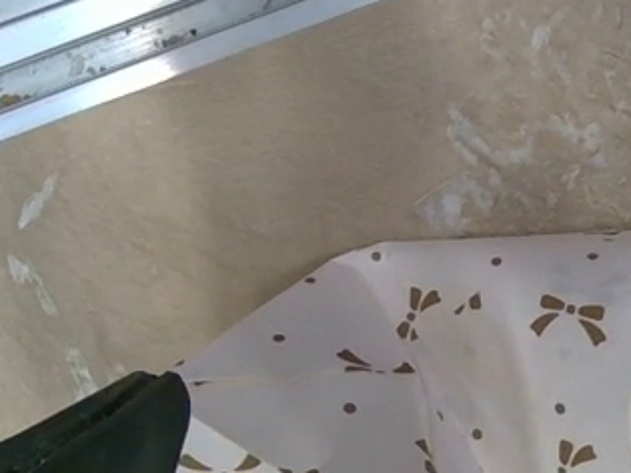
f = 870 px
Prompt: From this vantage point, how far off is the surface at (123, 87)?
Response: The surface at (123, 87) sits about 0.217 meters away.

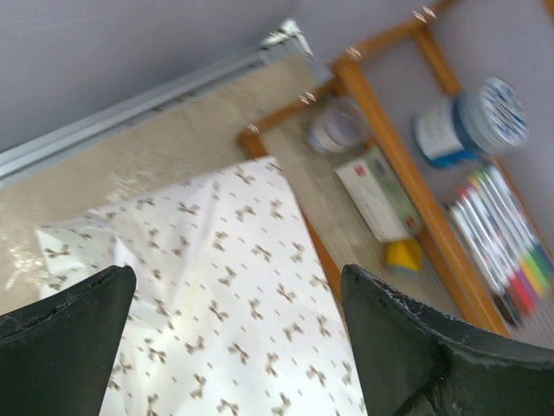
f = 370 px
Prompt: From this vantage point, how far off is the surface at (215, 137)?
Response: The surface at (215, 137) sits about 0.435 meters away.

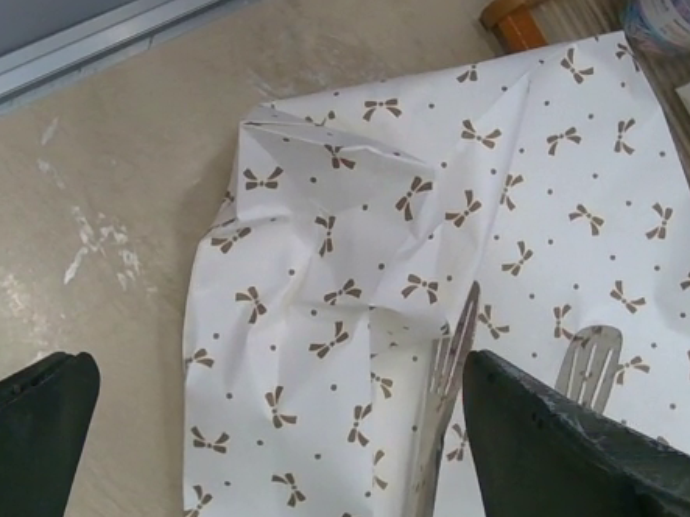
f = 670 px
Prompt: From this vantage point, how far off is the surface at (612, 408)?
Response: The surface at (612, 408) sits about 0.292 meters away.

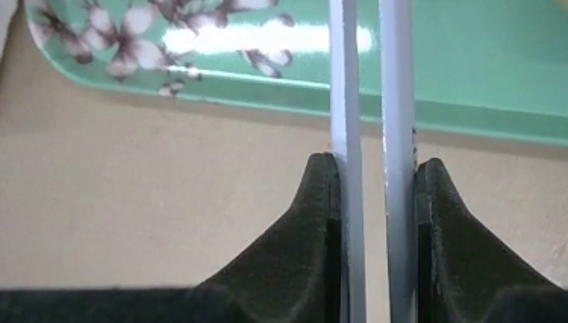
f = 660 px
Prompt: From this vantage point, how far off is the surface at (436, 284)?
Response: The surface at (436, 284) sits about 0.080 meters away.

